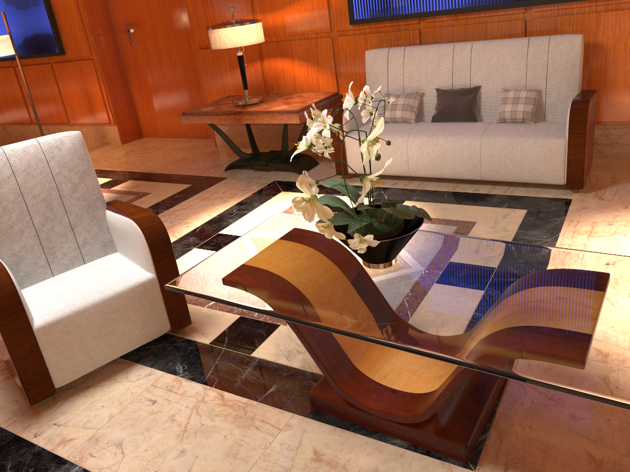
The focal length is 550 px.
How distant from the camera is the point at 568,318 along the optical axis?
4.92 ft

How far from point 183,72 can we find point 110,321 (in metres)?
4.49

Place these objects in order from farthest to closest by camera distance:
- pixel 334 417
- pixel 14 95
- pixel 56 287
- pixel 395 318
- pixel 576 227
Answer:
pixel 14 95, pixel 576 227, pixel 56 287, pixel 334 417, pixel 395 318

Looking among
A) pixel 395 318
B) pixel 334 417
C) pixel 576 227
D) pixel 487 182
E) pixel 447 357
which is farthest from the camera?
pixel 487 182

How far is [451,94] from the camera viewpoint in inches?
158

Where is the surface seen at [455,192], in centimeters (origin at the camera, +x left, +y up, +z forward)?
(-98, 15, 381)

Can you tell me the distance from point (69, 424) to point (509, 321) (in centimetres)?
168

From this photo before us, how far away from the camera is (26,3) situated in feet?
21.3

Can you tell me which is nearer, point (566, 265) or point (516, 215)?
point (566, 265)

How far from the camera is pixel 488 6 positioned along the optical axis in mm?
3963

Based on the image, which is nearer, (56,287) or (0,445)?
(0,445)

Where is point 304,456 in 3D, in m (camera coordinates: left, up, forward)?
(0.04, -0.80, 1.81)

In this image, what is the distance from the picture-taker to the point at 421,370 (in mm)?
1981

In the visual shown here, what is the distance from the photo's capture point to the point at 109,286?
7.67ft

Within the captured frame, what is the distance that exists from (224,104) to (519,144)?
2559 millimetres

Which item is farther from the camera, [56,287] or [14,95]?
[14,95]

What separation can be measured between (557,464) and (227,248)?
4.53 ft

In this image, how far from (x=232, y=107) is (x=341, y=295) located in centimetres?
321

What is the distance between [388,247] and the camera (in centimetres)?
179

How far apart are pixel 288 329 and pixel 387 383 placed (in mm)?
687

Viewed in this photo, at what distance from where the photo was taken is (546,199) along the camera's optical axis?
138 inches

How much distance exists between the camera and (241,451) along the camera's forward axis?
1861mm

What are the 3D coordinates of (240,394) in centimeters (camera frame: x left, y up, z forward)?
(29, -71, 213)
